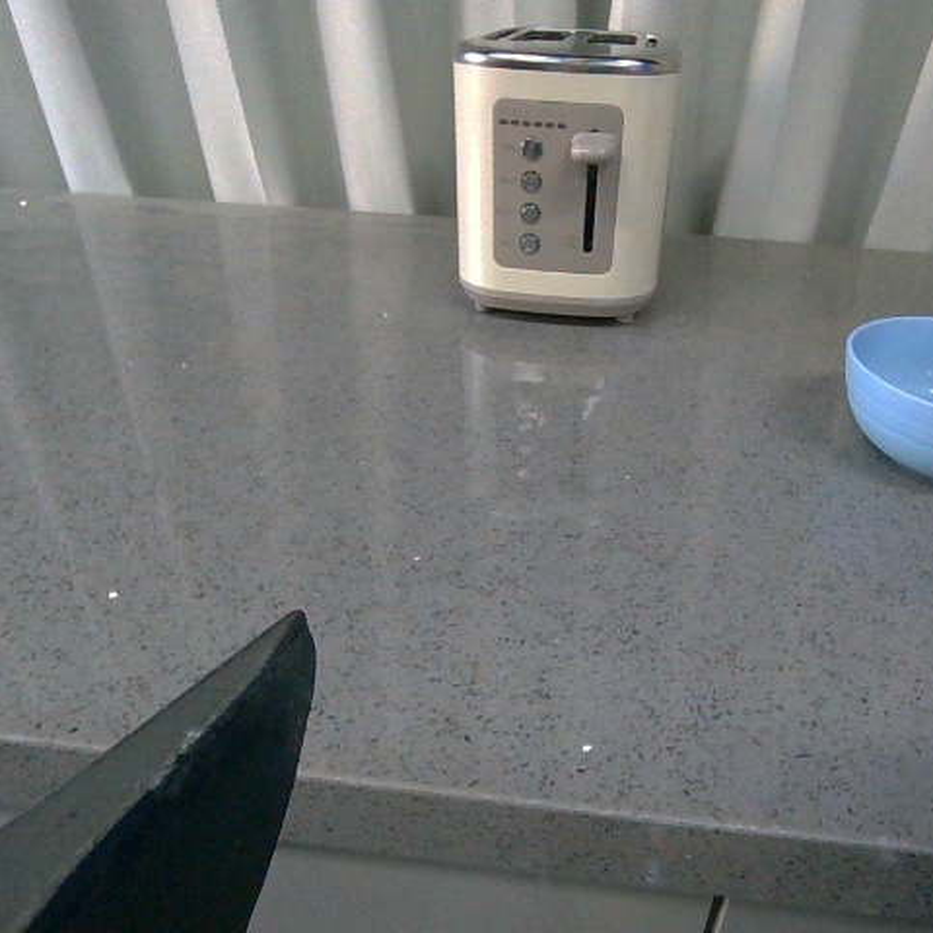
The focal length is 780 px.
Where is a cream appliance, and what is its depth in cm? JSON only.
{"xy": [564, 111], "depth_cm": 48.9}
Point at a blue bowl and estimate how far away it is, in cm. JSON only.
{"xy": [932, 409], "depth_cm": 36.1}
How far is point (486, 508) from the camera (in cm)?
37.5
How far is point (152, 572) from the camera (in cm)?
32.7
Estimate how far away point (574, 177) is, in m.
0.51
